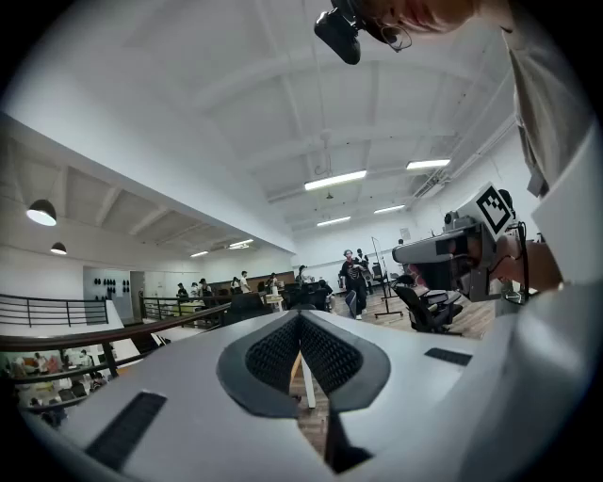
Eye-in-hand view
Input: Checking: how far is the spot at x=247, y=231 from the spot at x=336, y=290 in m? Tell me briefly.
Output: Roughly 4.24 meters.
Input: What is the Euclidean distance between the spot at x=318, y=131 and the spot at x=323, y=202 in m? Tell me briefly.
Output: Just about 2.53 meters.
Input: What depth does the camera see the spot at x=244, y=121 at in m? Tell me briefly.
Output: The depth is 1.88 meters.
Input: Give me the range from the camera to the spot at x=338, y=187. Give it in m. Tell me briefly.
Output: The spot at x=338, y=187 sits about 3.89 meters away.
Input: Which one is farther, camera-wise: the spot at x=247, y=231 or the spot at x=336, y=290? Tell me briefly.
Output: The spot at x=336, y=290 is the more distant one.
